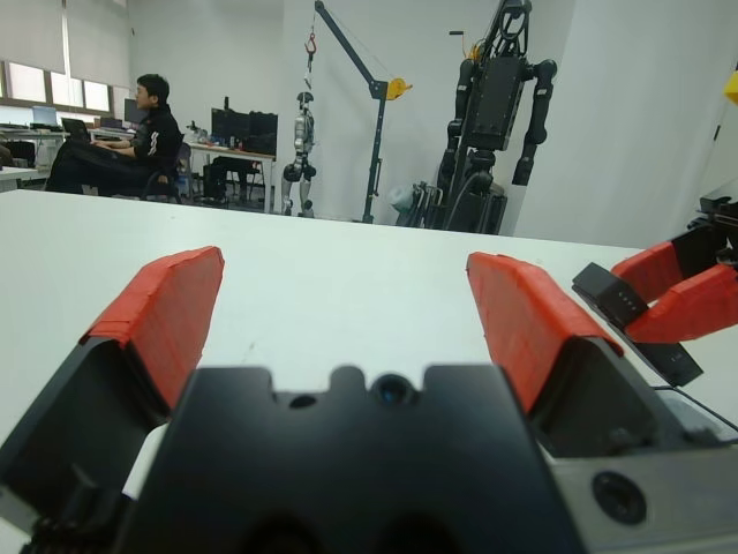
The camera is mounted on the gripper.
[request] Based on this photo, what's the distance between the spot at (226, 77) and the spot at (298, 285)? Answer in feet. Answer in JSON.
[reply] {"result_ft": 10.8}
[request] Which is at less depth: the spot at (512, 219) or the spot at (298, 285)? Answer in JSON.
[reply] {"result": "spot at (298, 285)"}
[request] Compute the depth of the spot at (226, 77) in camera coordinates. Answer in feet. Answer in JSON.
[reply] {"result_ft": 9.6}
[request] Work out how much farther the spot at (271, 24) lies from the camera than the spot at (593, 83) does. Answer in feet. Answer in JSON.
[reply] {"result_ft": 3.7}
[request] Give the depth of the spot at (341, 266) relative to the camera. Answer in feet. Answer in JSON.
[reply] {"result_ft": 1.4}
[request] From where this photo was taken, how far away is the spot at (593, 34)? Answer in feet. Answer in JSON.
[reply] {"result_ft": 5.2}
